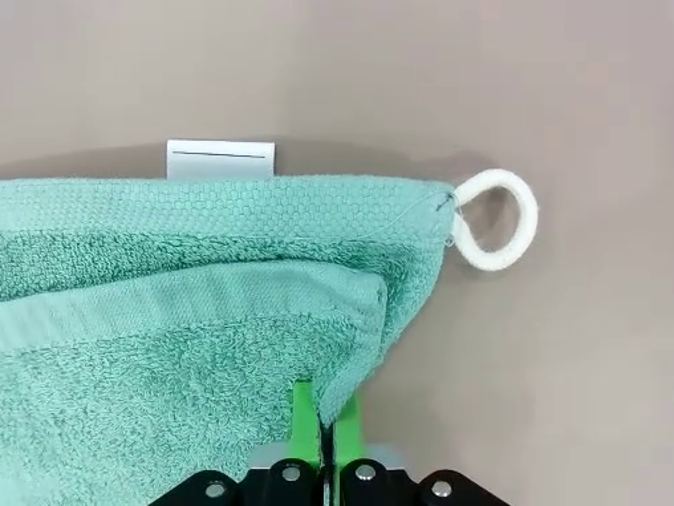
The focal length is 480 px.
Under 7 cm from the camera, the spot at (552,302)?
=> Nope
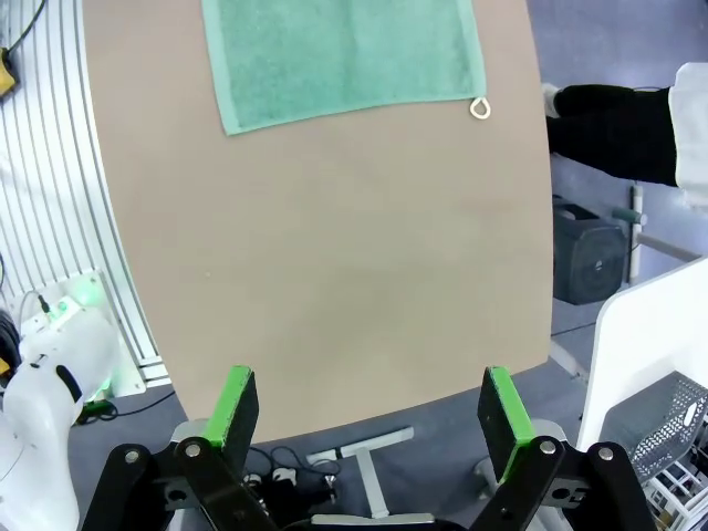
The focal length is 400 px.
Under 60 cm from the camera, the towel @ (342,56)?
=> Yep
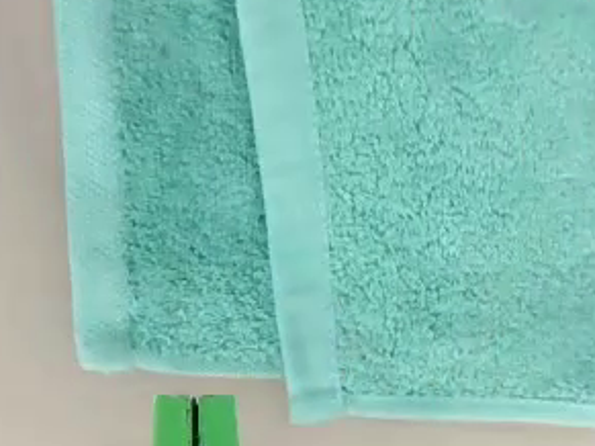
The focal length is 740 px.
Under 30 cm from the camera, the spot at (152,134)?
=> Yep
